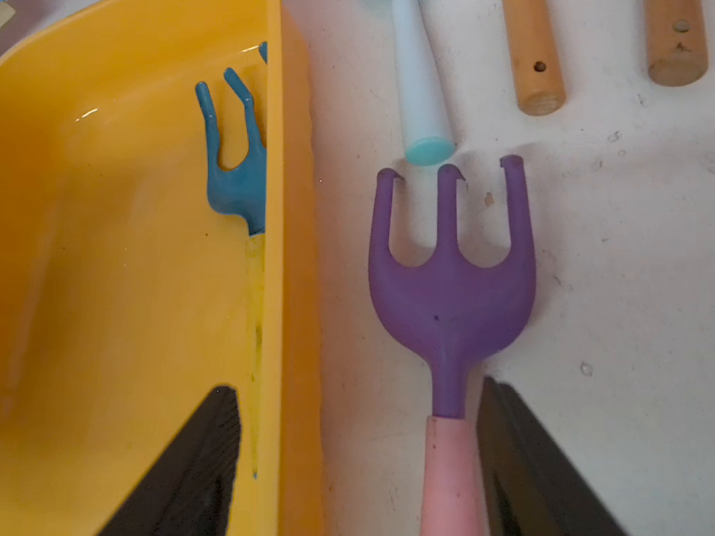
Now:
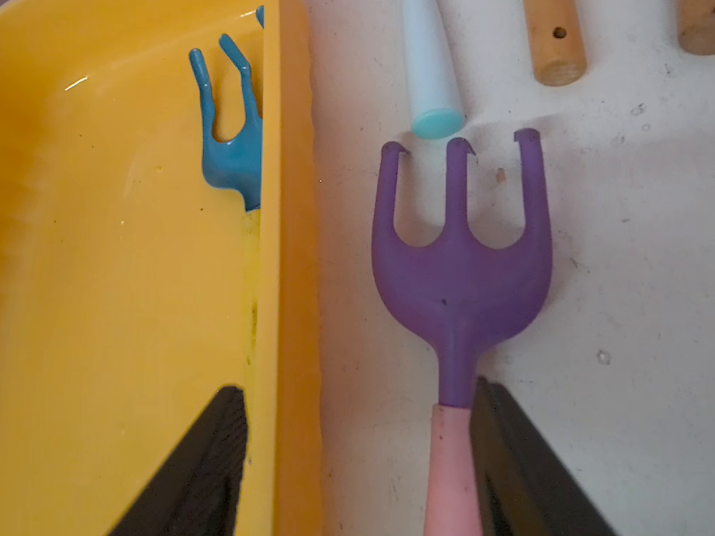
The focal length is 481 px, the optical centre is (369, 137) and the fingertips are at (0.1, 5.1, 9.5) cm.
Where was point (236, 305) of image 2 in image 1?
[241, 325]
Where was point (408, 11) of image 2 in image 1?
[401, 46]
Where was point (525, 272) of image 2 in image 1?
[511, 289]
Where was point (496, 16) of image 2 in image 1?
[483, 50]
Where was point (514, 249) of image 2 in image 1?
[501, 268]
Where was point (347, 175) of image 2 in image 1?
[345, 200]
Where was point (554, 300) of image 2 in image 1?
[538, 316]
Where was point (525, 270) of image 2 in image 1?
[512, 287]
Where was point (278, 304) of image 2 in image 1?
[281, 325]
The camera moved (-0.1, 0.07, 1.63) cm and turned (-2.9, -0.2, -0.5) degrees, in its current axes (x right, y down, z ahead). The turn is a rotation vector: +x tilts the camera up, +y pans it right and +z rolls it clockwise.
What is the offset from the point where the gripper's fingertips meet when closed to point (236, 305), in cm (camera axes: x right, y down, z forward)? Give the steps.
In image 1: (241, 325)
Lens distortion: small
Corrected for the turn = (241, 325) rotated by (2.9, 0.2, 0.5) degrees = (244, 296)
Parallax in y = 296 − 305 = -9 px, too small to triangulate
Estimated depth ≈ 24.0 cm
Right of the camera ≈ -6.6 cm
Down from the camera ≈ 7.8 cm
Offset = (right, down, depth) − fingertips = (-6.6, 7.8, 24.0) − (0.1, 5.1, 9.5) = (-6.7, 2.7, 14.5) cm
Would closing now pinch that exact spot? no
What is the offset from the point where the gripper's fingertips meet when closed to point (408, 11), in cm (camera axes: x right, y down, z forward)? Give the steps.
In image 1: (401, 46)
Lens distortion: small, but non-square pixels can throw off triangulation
Estimated depth ≈ 25.9 cm
Right of the camera ≈ 2.1 cm
Down from the camera ≈ -6.4 cm
Offset = (right, down, depth) − fingertips = (2.1, -6.4, 25.9) − (0.1, 5.1, 9.5) = (2.0, -11.5, 16.4) cm
Would closing now pinch that exact spot? no
